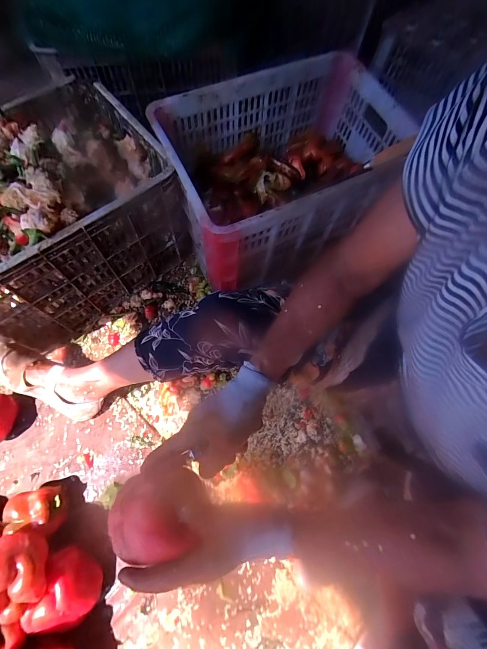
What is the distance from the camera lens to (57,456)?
642 millimetres

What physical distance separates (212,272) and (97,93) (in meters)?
0.45

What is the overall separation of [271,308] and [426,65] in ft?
2.85

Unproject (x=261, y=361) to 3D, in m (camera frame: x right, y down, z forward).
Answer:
(0.021, 0.045, 0.359)

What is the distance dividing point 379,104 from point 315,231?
1.110 ft

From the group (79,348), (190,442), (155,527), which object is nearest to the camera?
(155,527)

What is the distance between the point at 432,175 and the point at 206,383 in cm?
58.7

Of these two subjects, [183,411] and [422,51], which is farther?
[422,51]

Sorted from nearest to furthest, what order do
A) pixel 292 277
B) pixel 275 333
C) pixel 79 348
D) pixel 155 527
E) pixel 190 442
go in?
1. pixel 155 527
2. pixel 190 442
3. pixel 275 333
4. pixel 79 348
5. pixel 292 277

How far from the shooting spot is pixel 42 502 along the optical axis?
22.05 inches

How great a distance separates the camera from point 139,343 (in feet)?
1.73

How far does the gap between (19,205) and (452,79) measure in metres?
1.05

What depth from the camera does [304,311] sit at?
385 millimetres

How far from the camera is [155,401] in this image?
707 millimetres

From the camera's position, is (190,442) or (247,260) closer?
(190,442)

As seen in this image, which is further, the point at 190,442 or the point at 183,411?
the point at 183,411

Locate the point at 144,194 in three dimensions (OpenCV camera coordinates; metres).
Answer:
(-0.184, -0.242, 0.557)

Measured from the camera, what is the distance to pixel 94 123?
27.65 inches

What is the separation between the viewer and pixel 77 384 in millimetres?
601

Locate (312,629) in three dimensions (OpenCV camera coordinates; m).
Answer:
(0.131, 0.579, 0.567)

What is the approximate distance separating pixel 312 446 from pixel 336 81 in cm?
89.0

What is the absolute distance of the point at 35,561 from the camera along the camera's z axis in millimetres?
488

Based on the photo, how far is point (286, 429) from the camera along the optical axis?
695mm
